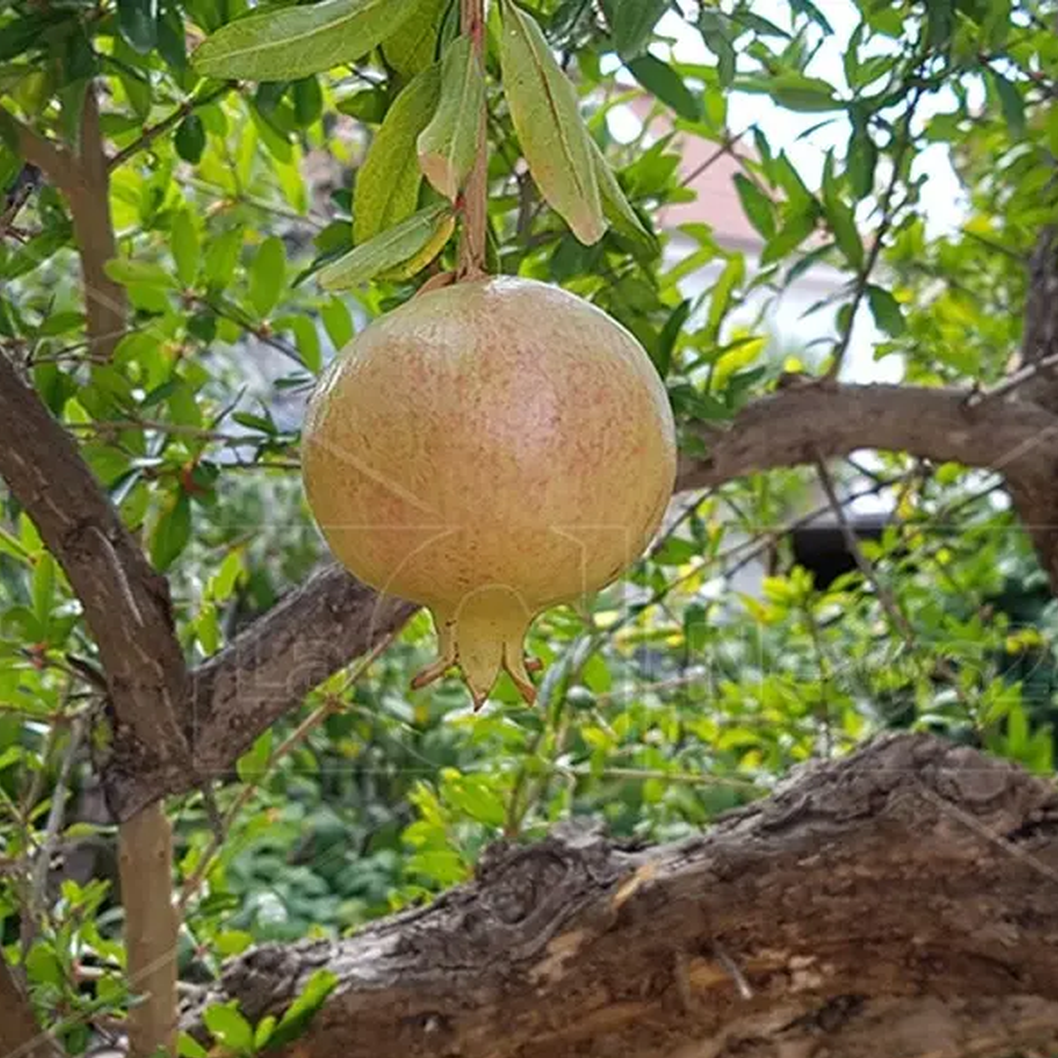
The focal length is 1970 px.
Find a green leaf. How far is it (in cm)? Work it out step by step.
Position in the image: (395, 161)
Endpoints: (361, 244), (429, 67)
Apparent size = √((429 - 361)² + (244 - 67)²) = 190 px
Real size ≈ 4.4 cm
Distance from the camera = focal length · real size / apparent size = 1970 · 4.4 / 190 = 45.6 cm
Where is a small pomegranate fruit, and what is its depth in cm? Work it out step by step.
Position in the image: (487, 462)
Endpoints: (422, 684), (538, 282)
Apparent size = √((538 - 422)² + (684 - 282)²) = 418 px
Real size ≈ 8.9 cm
Distance from the camera = focal length · real size / apparent size = 1970 · 8.9 / 418 = 41.9 cm
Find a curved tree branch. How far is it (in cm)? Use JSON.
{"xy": [866, 428], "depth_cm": 93.8}
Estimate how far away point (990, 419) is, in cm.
99.4
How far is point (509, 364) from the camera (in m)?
0.414
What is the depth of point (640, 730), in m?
1.127
